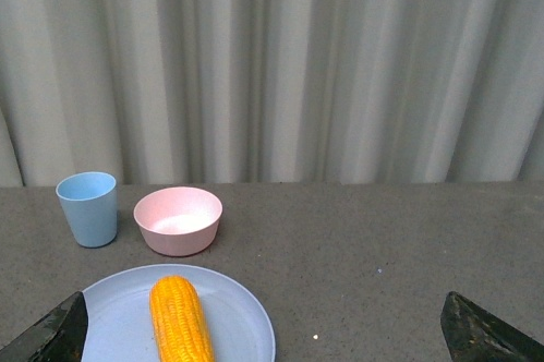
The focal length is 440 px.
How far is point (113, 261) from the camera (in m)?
0.56
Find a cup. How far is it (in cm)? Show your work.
Location: (96, 222)
Edge pixels: (81, 173), (105, 245)
Apparent size = sqrt((105 - 81)**2 + (245 - 173)**2) = 76 px
Real size ~ 10.6 cm
Depth = focal length * real size / apparent size = 440 * 10.6 / 76 = 61.4 cm
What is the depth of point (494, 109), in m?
0.70
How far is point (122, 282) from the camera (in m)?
0.49
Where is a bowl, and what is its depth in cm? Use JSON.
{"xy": [177, 217], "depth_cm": 63.8}
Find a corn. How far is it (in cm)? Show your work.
Location: (181, 332)
Edge pixels: (159, 356), (211, 344)
Apparent size = sqrt((211 - 159)**2 + (356 - 344)**2) = 53 px
Real size ~ 4.7 cm
Depth = focal length * real size / apparent size = 440 * 4.7 / 53 = 39.0 cm
